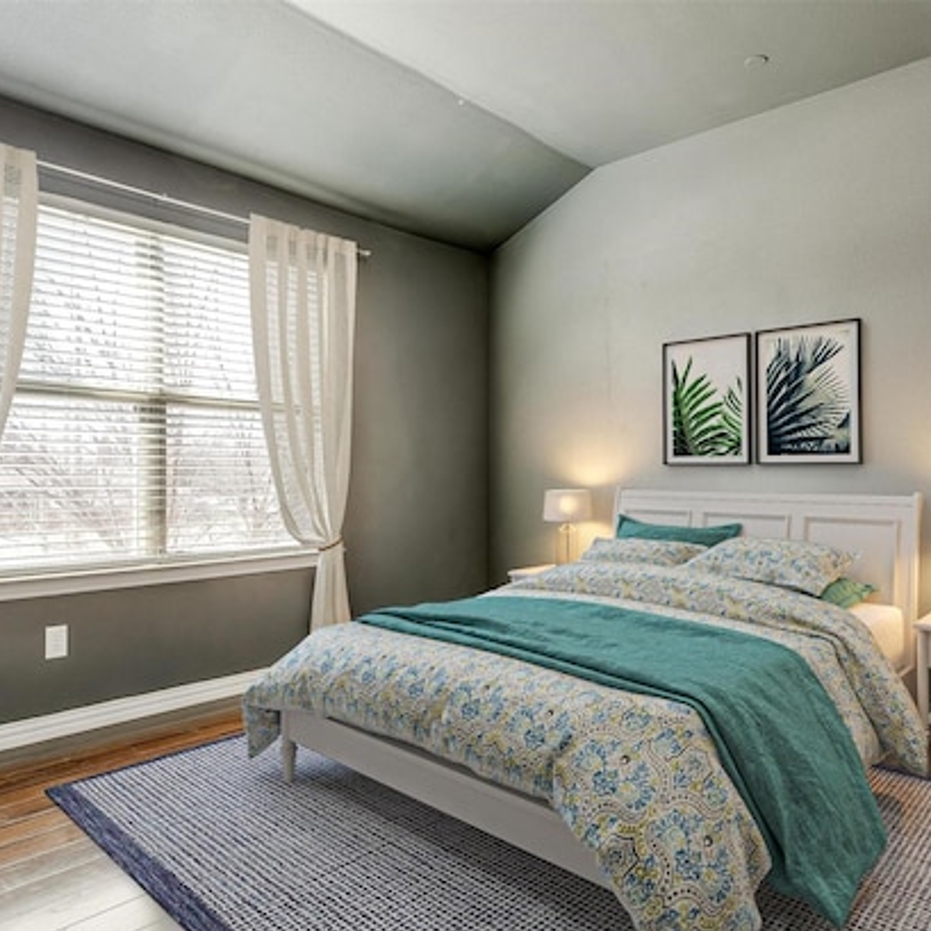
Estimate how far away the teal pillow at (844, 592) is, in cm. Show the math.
Edge pixels: (819, 597), (875, 590)
Actual size ≈ 24.0 cm
Size in pixels = √((875 - 819)² + (597 - 590)²) = 56 px
Focal length ≈ 750 px
Depth = focal length · actual size / size in pixels = 750 · 24.0 / 56 = 321.4 cm
